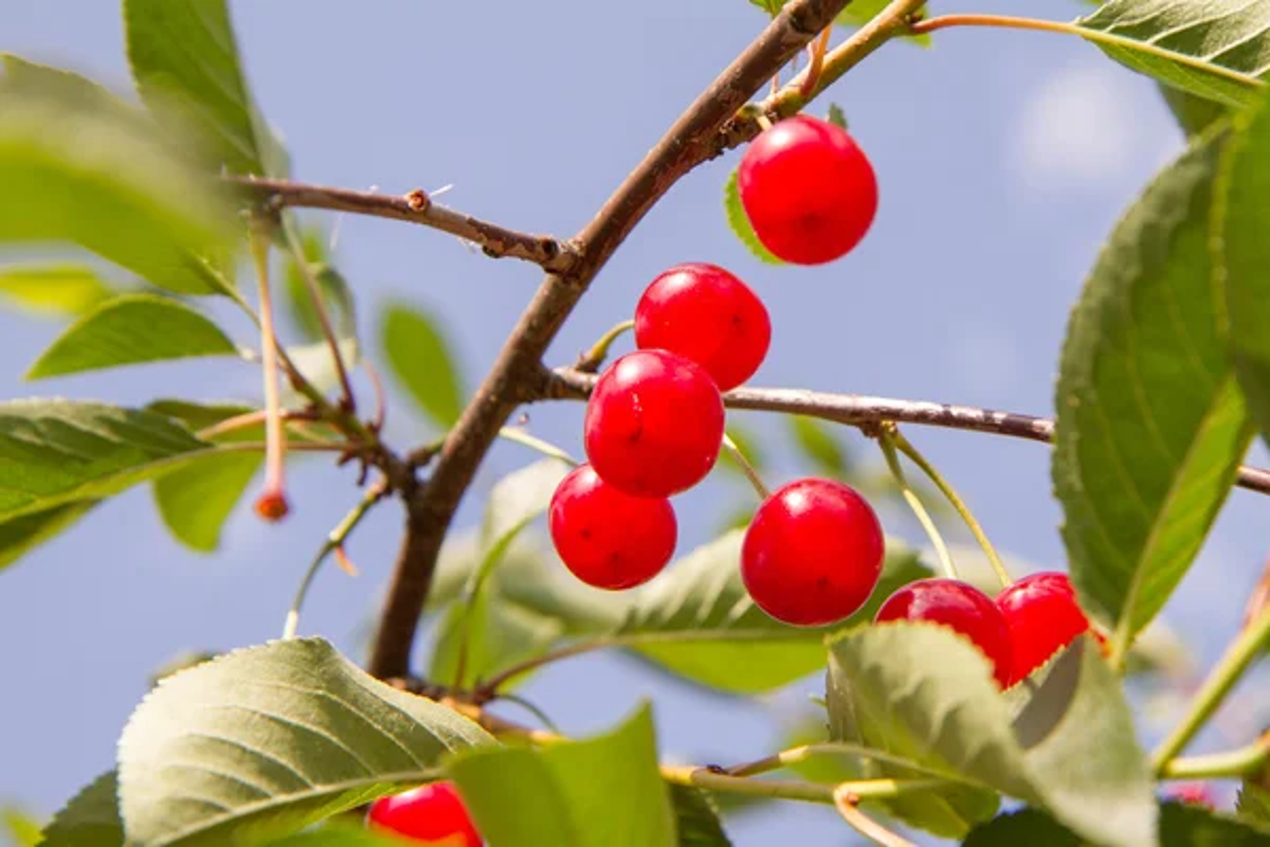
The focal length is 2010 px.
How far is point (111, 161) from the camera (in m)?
0.16
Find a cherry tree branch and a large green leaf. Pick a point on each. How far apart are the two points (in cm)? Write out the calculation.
Cherry tree branch: pixel (415, 214), depth ≈ 22.9 cm
Large green leaf: pixel (1146, 405), depth ≈ 21.0 cm
Offset across the image ≈ 8.1 cm
Depth offset = 22.9 - 21.0 = 1.9 cm
Distance = √(offset across the image² + depth offset²) = √(8.1² + 1.9²) = 8.3 cm
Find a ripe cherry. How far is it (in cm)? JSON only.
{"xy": [807, 191], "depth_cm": 27.4}
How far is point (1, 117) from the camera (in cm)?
16.4
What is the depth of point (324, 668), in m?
0.26
